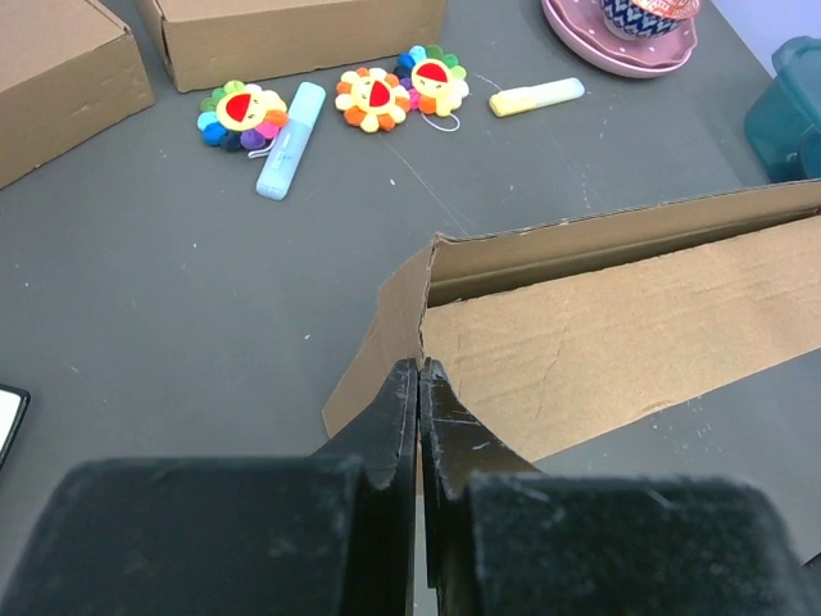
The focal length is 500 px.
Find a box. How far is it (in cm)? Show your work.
Location: (568, 330)
Opposite edges: (560, 223), (593, 436)
Size in pixels = √((593 - 560)² + (436 - 223)²) = 216 px
Real size ≈ 7.9 cm
Distance = focal length · real size / size in pixels = 500 · 7.9 / 216 = 18.3 cm
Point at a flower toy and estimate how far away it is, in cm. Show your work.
Location: (244, 114)
Opposite edges: (201, 109), (284, 124)
Size in pixels = √((284 - 201)² + (124 - 109)²) = 84 px
Real size ≈ 6.9 cm
Distance = focal length · real size / size in pixels = 500 · 6.9 / 84 = 41.1 cm
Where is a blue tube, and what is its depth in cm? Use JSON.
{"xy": [275, 180], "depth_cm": 38.7}
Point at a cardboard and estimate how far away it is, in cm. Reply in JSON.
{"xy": [72, 73], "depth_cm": 33.4}
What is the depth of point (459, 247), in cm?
16.5
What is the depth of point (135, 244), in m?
0.351
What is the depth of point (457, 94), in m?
0.474
